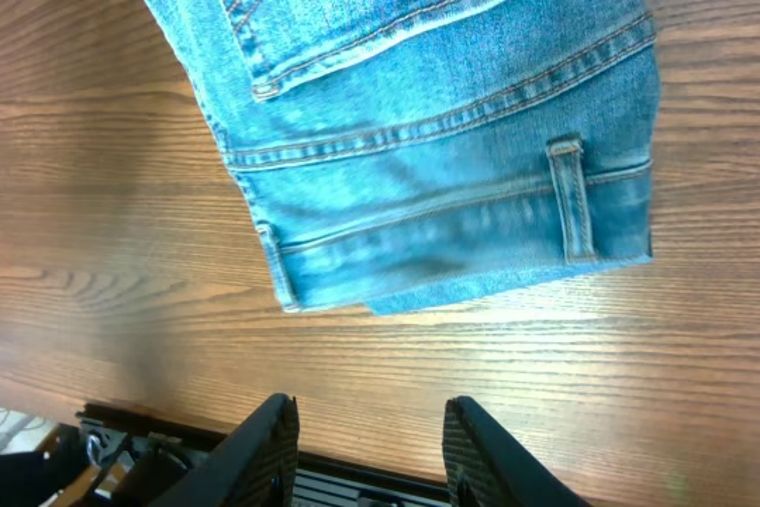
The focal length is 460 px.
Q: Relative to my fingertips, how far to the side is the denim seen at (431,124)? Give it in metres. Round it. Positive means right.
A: +0.03
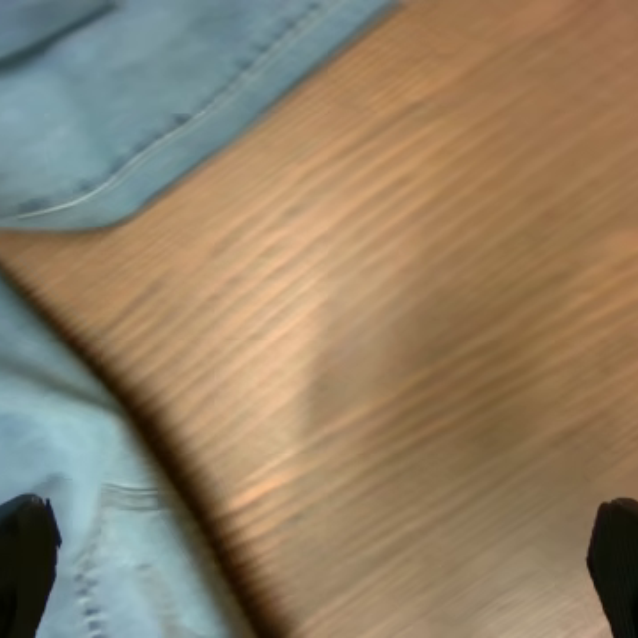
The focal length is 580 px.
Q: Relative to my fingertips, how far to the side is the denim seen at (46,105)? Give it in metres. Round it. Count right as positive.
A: -0.16
